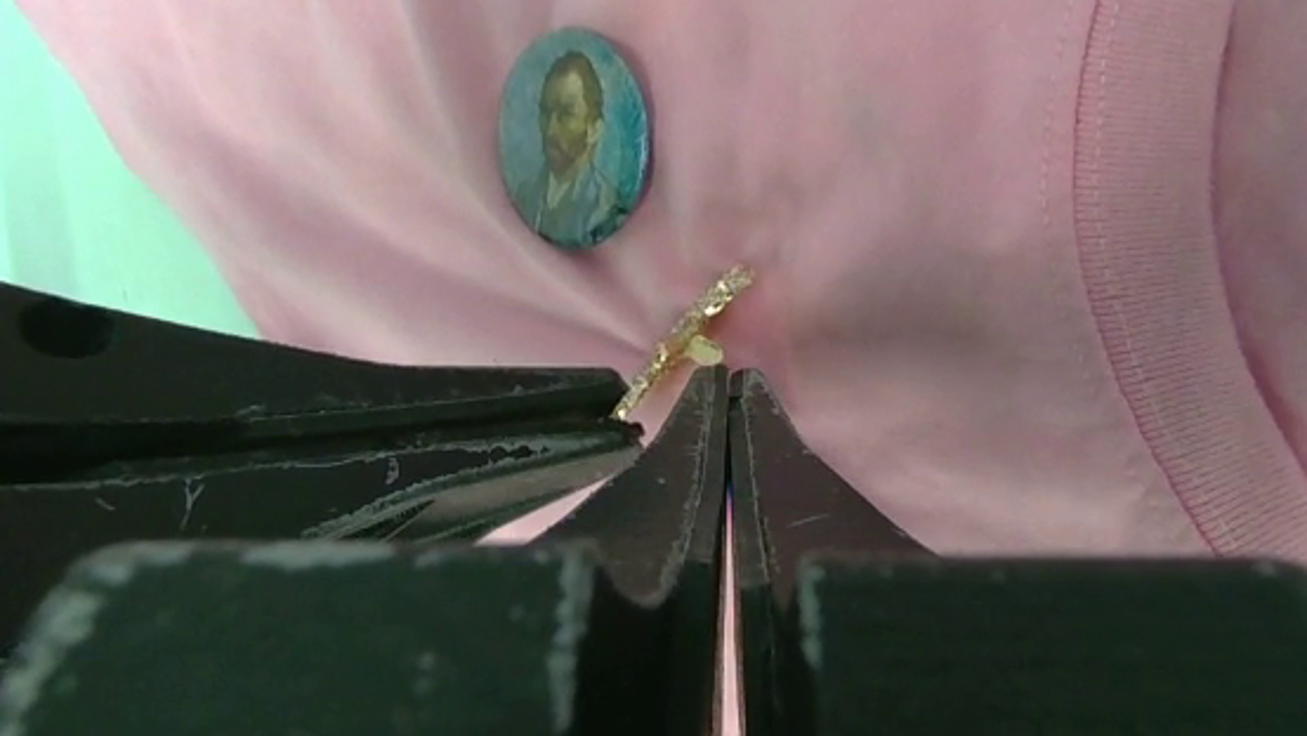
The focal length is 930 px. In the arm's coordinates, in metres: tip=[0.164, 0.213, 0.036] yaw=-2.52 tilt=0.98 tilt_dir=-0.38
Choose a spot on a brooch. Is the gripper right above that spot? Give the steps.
Brooch: at (687, 336)
Where the gripper would land: (791, 375)
Error right in the image: about -0.022 m
Error up in the image: about 0.005 m
Image right, in the arm's axes = (cos(yaw), sin(yaw)) = (cos(-2.52), sin(-2.52)) = (-0.813, -0.582)
Image up, in the arm's axes = (-sin(yaw), cos(yaw)) = (0.582, -0.813)
Move = error right * image right + error up * image up = -0.022 * (-0.813, -0.582) + 0.005 * (0.582, -0.813) = (0.021, 0.009) m
New position = tip + move = (0.164, 0.213) + (0.021, 0.009) = (0.185, 0.222) m
Length of the move = sqrt(0.021^2 + 0.009^2) = 0.023 m
Lined up (within 0.02 m)? 0.023 >= 0.02, so no
